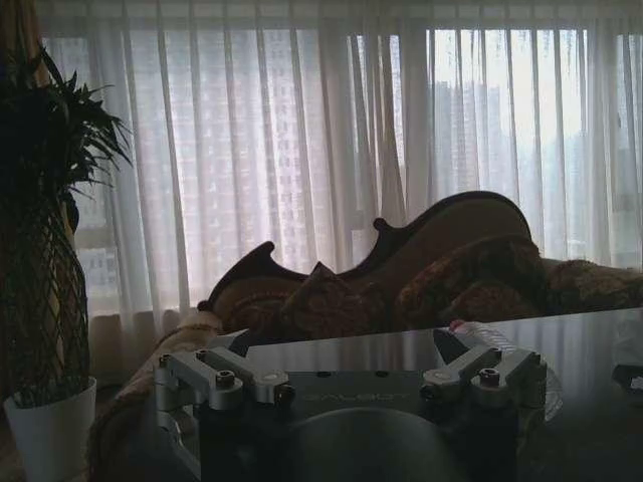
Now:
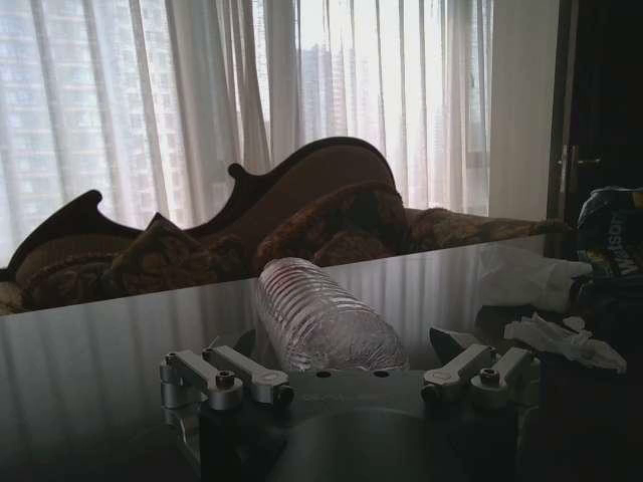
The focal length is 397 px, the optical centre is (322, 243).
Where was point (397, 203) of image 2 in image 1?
[533, 254]
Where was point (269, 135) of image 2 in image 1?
[405, 188]
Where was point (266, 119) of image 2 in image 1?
[402, 174]
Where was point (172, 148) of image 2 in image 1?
[322, 204]
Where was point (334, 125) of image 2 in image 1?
[466, 175]
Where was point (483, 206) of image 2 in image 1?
[634, 252]
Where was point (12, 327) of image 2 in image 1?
[300, 352]
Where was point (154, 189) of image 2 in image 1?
[306, 240]
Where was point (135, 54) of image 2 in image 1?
[296, 126]
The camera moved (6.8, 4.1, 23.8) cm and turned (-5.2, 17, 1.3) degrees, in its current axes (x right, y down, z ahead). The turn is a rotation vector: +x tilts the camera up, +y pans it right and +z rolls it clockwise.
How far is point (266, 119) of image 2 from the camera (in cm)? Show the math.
In image 1: (402, 174)
Lens distortion: small
With the camera's turn undone = (402, 174) rotated by (5.2, -17, -1.3) degrees = (281, 137)
Shift in y = 137 - 119 = 18 px
Pixels from centre = 137 - 243 = -106 px
Depth = (focal length × move down - pixels from centre × move ahead) / shift = (397 × 4.1 - (-106) × 23.8) / 18 = (1627.7 - (-2522.8)) / 18 = 4150.5 / 18 = 230.6 cm
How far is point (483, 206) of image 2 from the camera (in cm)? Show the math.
In image 1: (634, 252)
Lens distortion: small
With the camera's turn undone = (634, 252) rotated by (5.2, -17, -1.3) degrees = (476, 212)
Shift in x = 476 - 483 = -7 px, too small to triangulate
Estimated depth ≈ 310.0 cm
